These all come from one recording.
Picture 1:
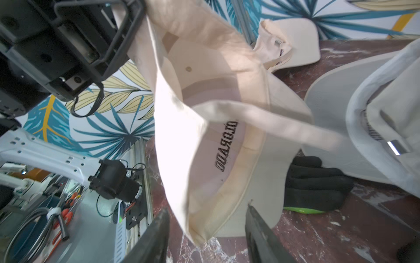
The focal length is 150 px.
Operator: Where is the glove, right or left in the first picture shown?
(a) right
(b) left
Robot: (a) right
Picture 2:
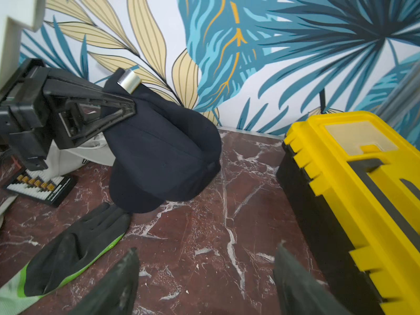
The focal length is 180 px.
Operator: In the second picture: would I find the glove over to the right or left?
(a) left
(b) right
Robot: (a) left
